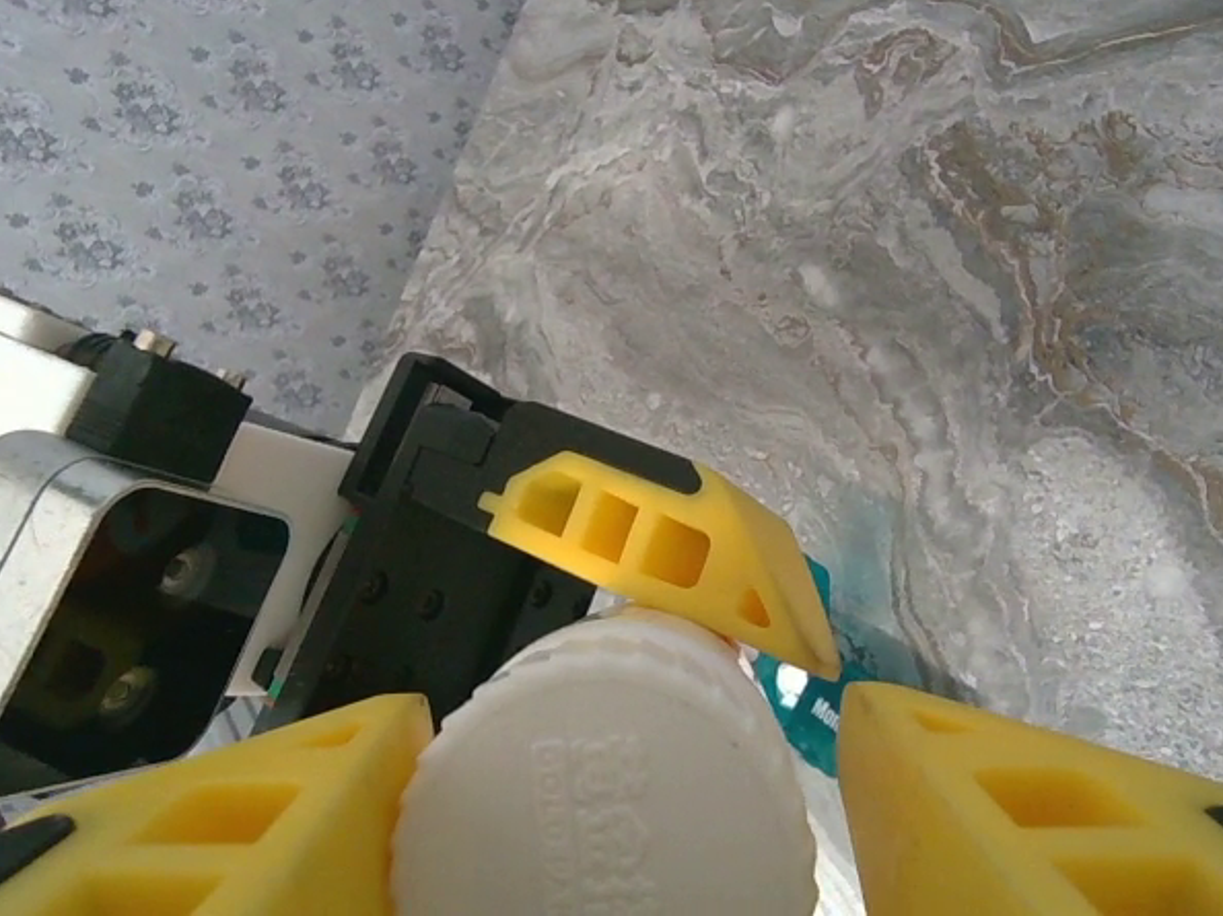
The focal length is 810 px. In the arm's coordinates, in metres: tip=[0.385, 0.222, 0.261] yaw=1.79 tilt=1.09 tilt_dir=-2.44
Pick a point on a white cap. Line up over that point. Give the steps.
White cap: at (614, 777)
Spot straight below the gripper: (637, 727)
Offset right in the image ~ 0.009 m (measured in the arm's xy plane; from this camera angle, the point appears left of the landing spot)
Offset up in the image ~ -0.006 m
Image right, in the arm's axes = (cos(yaw), sin(yaw)) = (cos(1.79), sin(1.79)) = (-0.217, 0.976)
Image up, in the arm's axes = (-sin(yaw), cos(yaw)) = (-0.976, -0.217)
Move = offset right * image right + offset up * image up = 0.009 * (-0.217, 0.976) + (-0.006) * (-0.976, -0.217) = (0.004, 0.010) m
New position = tip + move = (0.385, 0.222) + (0.004, 0.010) = (0.389, 0.232) m
Distance to move = sqrt(0.004**2 + 0.010**2) = 0.011 m
Lined up already (within 0.02 m)? 0.011 < 0.02, so yes
